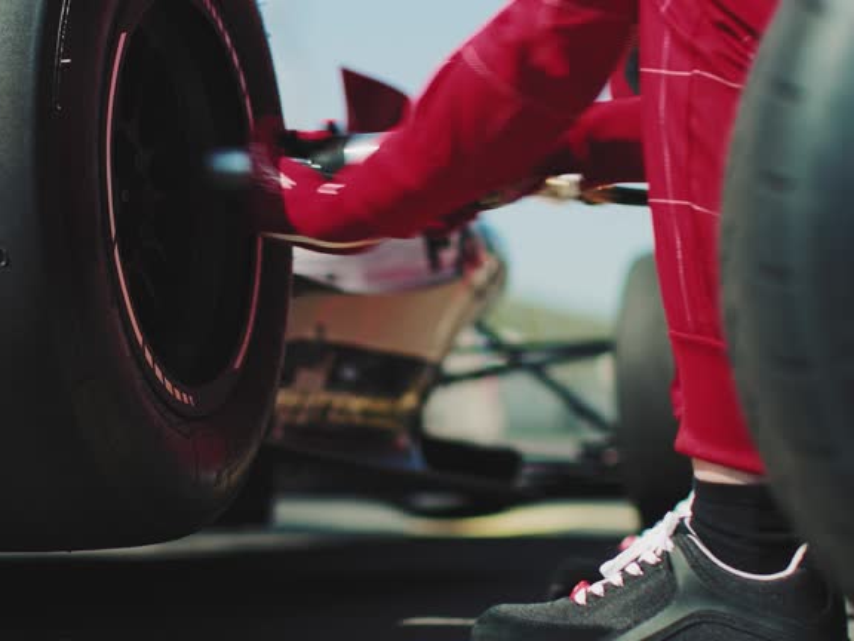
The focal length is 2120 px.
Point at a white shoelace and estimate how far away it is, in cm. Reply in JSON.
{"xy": [636, 554], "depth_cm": 177.3}
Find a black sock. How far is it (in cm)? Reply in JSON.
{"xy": [743, 527], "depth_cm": 164.4}
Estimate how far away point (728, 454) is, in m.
1.615
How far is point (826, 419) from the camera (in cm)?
132.0
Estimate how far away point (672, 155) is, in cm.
164.2
